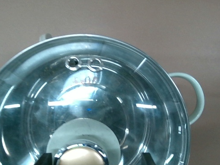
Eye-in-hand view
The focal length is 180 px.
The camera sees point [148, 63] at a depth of 8.0 inches.
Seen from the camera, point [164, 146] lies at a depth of 8.3 inches.
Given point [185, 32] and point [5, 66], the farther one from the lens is point [185, 32].
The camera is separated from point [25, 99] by 8.0 inches.
